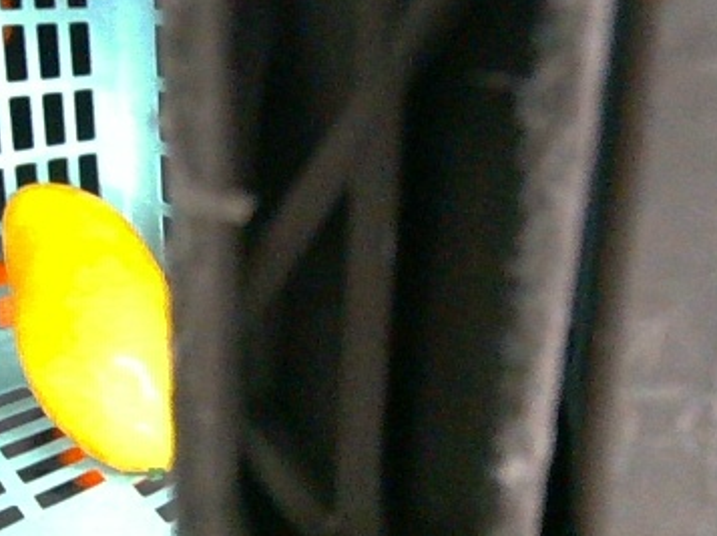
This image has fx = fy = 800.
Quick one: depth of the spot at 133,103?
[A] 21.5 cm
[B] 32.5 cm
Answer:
[B] 32.5 cm
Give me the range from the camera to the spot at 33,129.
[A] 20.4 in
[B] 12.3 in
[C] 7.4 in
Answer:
[B] 12.3 in
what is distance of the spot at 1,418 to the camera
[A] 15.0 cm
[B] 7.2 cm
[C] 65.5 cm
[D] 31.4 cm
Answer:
[D] 31.4 cm
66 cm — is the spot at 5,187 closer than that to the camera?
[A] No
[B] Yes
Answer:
[B] Yes
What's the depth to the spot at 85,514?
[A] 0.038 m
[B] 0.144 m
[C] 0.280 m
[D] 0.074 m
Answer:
[C] 0.280 m
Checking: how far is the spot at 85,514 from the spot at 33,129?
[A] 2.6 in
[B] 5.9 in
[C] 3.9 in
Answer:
[B] 5.9 in
